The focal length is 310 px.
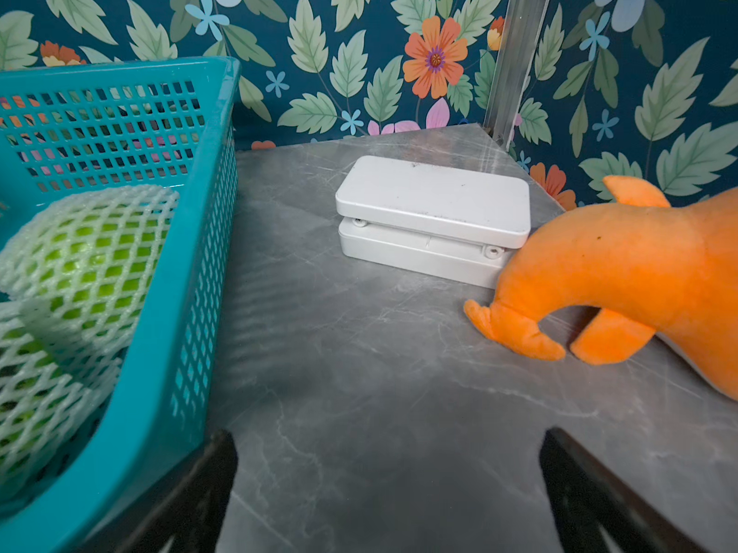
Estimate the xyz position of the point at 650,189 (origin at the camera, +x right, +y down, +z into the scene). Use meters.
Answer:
(0.170, -0.049, 0.181)

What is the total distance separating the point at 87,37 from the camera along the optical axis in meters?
0.31

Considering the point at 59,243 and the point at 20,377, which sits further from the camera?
the point at 59,243

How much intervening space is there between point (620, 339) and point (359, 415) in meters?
0.16

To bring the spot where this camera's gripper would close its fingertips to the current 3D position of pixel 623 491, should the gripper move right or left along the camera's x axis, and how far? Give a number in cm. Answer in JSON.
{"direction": "right", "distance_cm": 5.3}

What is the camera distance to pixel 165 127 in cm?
29.8

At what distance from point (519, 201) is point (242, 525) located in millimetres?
239

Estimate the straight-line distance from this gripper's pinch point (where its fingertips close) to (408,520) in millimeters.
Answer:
85

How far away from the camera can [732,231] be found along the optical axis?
0.13 m

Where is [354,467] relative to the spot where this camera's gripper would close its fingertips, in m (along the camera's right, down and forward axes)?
(-0.011, 0.046, 0.071)

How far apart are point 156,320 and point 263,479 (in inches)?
4.14

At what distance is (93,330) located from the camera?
0.17 m

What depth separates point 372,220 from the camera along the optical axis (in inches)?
8.60

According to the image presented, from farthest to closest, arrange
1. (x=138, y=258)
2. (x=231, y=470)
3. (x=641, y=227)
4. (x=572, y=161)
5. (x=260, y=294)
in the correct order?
(x=572, y=161) → (x=260, y=294) → (x=138, y=258) → (x=641, y=227) → (x=231, y=470)

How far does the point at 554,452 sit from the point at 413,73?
16.31 inches

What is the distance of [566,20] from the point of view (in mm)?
329

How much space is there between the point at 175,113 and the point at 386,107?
0.799 feet

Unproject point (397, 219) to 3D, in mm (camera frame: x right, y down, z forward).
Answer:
(20, -37, 212)

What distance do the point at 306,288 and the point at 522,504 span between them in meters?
0.18

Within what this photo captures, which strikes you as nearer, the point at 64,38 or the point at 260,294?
the point at 260,294

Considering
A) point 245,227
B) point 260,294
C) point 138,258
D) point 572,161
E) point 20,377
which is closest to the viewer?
point 20,377

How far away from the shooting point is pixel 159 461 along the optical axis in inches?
4.42

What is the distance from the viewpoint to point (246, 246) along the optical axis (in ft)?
0.93

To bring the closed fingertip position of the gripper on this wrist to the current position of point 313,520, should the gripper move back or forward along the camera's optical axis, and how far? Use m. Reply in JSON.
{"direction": "forward", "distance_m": 0.058}

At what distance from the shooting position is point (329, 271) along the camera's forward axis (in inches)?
10.20

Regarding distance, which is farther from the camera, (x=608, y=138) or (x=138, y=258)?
(x=608, y=138)

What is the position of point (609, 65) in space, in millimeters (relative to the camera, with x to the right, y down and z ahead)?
(240, -197, 296)
